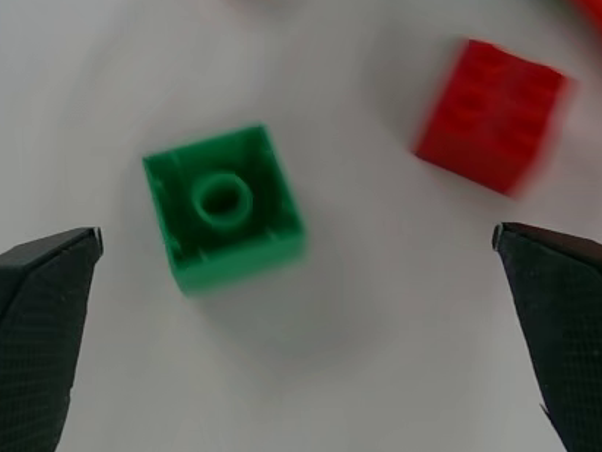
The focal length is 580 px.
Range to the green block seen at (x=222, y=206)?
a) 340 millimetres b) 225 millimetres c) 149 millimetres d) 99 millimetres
c) 149 millimetres
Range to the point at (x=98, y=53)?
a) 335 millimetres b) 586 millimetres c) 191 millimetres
c) 191 millimetres
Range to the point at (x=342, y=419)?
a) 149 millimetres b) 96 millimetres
a) 149 millimetres
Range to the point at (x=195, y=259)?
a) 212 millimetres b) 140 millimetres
b) 140 millimetres
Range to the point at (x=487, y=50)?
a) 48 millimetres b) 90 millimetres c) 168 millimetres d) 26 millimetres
c) 168 millimetres
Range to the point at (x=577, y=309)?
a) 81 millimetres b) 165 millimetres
a) 81 millimetres
